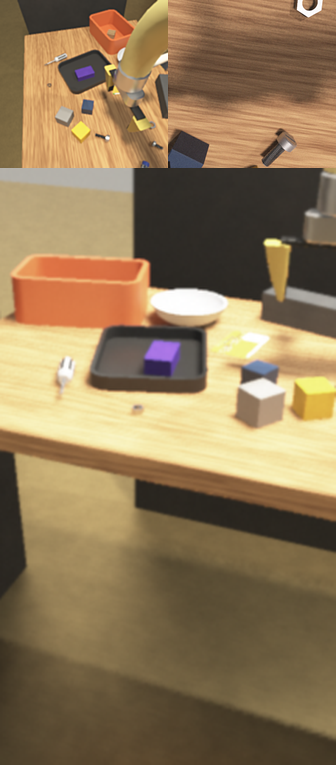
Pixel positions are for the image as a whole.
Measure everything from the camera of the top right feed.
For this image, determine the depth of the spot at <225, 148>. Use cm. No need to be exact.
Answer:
~23 centimeters
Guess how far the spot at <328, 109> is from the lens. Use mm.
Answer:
~215 millimeters
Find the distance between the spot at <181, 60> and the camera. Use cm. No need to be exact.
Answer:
~20 centimeters
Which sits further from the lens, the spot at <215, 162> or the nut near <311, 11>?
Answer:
The spot at <215, 162>
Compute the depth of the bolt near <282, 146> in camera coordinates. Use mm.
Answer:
~207 millimeters
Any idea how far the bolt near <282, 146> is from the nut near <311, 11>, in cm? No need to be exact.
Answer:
~12 centimeters
